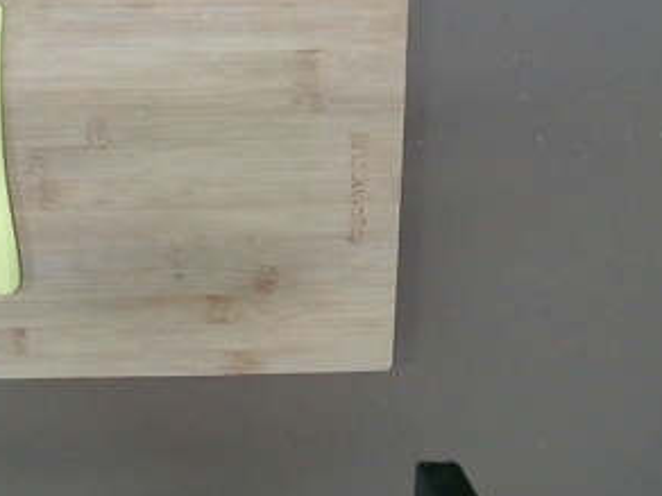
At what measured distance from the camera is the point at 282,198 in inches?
20.55

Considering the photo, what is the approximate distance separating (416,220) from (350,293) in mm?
60

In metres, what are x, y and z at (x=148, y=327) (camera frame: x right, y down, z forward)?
(-0.112, 0.048, 0.536)

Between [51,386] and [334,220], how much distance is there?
0.21 meters

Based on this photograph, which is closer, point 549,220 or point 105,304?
point 105,304

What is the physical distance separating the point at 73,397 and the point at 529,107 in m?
0.34

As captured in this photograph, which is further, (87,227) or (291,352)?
(291,352)

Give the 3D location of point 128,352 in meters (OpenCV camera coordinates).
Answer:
(-0.125, 0.064, 0.540)

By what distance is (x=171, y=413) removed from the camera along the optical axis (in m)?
0.57

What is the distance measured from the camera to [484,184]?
0.55 meters

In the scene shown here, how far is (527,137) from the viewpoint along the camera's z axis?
0.55m

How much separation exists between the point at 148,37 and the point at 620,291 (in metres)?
0.34

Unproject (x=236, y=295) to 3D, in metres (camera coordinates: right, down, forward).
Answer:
(-0.058, 0.028, 0.538)

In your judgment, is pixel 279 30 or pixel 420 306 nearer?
pixel 279 30

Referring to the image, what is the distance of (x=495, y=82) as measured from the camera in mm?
533

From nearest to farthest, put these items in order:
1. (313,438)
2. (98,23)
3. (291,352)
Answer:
(98,23), (291,352), (313,438)

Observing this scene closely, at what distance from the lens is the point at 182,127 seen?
0.50m

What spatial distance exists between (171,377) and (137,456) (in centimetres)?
6.1

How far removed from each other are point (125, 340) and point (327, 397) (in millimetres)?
136

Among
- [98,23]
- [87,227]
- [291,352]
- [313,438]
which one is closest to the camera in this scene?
[98,23]

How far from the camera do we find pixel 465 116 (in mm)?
537

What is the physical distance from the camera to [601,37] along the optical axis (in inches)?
21.03

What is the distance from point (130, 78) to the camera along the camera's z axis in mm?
483
